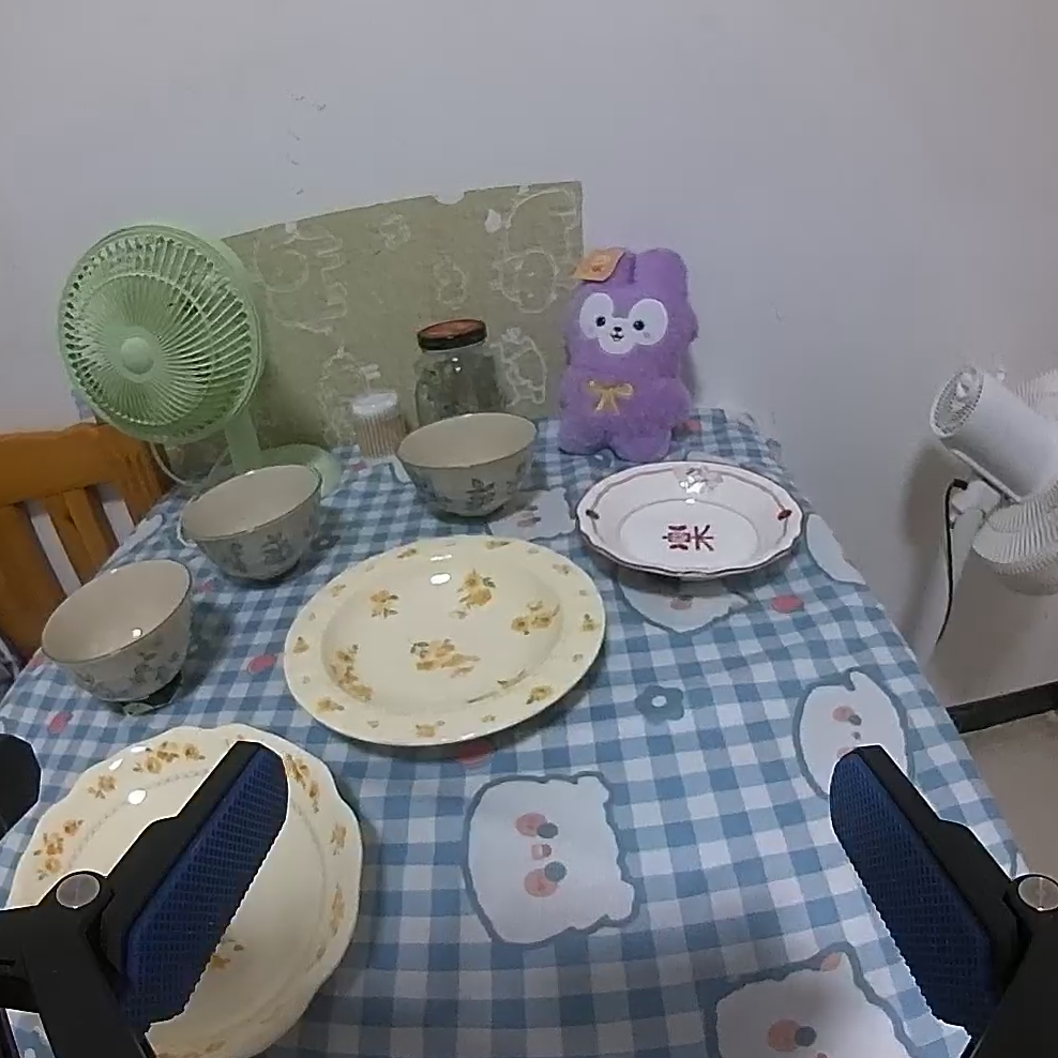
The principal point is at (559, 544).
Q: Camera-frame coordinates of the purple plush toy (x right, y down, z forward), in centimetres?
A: (7.2, -23.2, 62.1)
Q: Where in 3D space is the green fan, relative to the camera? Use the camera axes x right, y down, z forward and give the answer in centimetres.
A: (-33.8, -20.5, 45.2)
